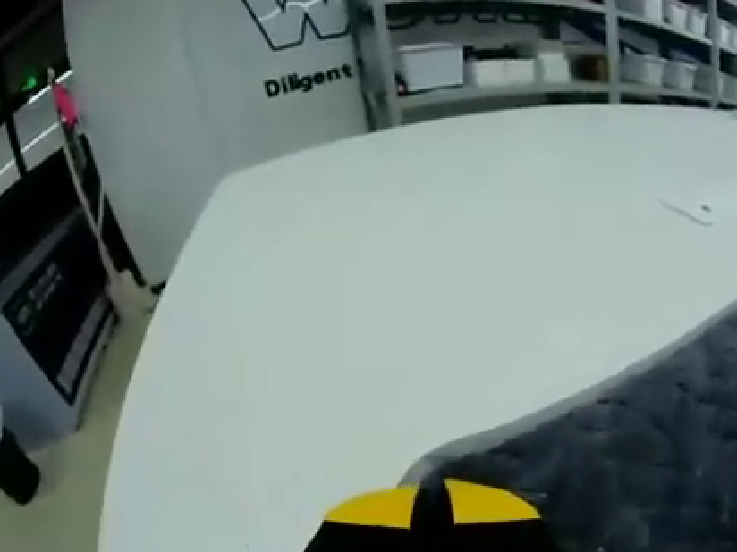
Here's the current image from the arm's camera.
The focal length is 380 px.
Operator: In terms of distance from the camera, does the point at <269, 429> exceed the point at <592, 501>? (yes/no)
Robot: Yes.
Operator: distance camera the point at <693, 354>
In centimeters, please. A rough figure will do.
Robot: 12cm.
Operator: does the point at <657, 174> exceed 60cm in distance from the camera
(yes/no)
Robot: No.
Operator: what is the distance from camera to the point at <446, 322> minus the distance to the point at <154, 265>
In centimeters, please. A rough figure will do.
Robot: -199cm.
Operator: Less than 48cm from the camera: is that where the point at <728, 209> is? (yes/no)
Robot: Yes.
